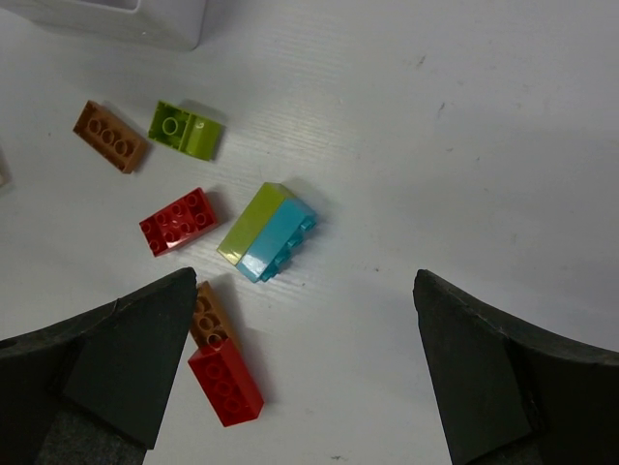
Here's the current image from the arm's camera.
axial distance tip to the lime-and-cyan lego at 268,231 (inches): 3.6
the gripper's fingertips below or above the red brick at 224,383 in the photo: above
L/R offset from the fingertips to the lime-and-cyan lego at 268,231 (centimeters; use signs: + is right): -3.0
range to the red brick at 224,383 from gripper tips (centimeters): 18.6
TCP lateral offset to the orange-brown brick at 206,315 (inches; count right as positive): -3.3
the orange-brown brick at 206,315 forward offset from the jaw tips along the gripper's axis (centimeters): 6.0
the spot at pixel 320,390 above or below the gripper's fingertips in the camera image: below
